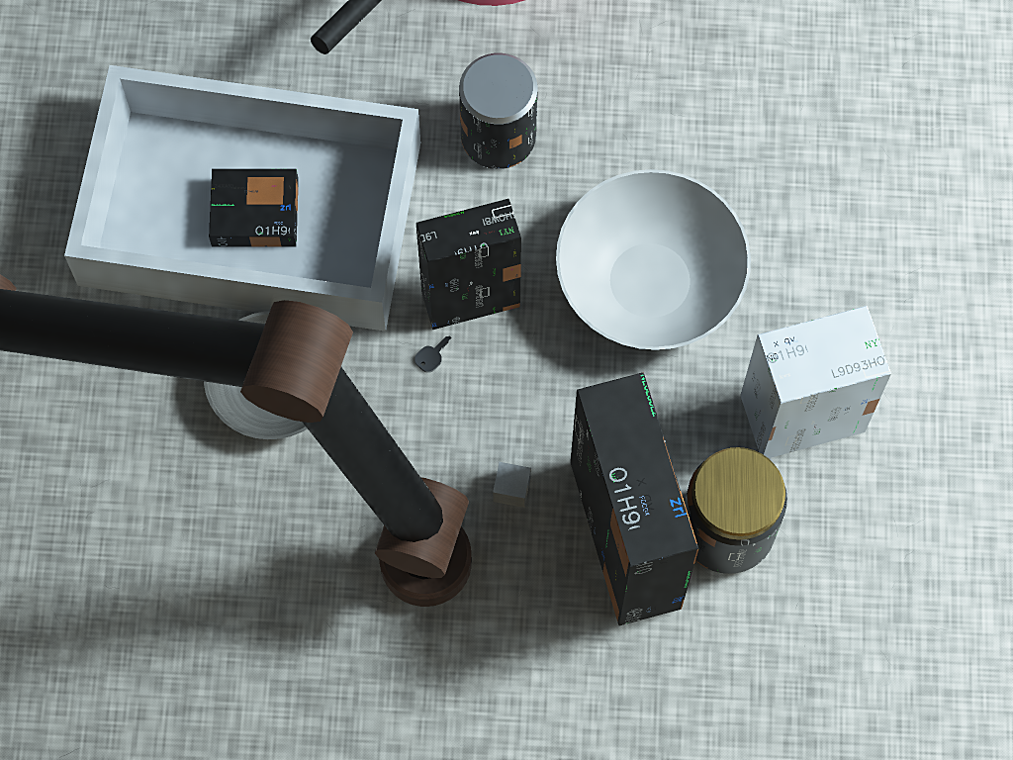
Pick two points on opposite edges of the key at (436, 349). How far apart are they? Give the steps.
Real span ~ 4.2 cm
Opposite edges: (419, 367), (450, 336)
Span in the image = sqrt((450 - 419)**2 + (367 - 336)**2) = 44 px
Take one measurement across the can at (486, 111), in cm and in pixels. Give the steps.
Real span ~ 7.2 cm
Opposite edges: (460, 111), (536, 111)
Span in the image = 536 - 460 = 76 px
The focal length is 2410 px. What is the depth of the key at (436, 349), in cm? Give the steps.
Distance from the camera = focal length * real span / span in the image = 2410 * 4.2 / 44 = 230.0 cm
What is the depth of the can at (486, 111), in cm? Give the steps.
Distance from the camera = focal length * real span / span in the image = 2410 * 7.2 / 76 = 228.3 cm
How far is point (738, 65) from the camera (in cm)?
239.4
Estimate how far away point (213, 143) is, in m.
2.361
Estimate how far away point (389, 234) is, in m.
2.252
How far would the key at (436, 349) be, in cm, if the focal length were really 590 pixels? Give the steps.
Distance from the camera = focal length * real span / span in the image = 590 * 4.2 / 44 = 56.3 cm
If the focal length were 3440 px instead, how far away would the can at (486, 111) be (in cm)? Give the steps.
Distance from the camera = focal length * real span / span in the image = 3440 * 7.2 / 76 = 325.9 cm
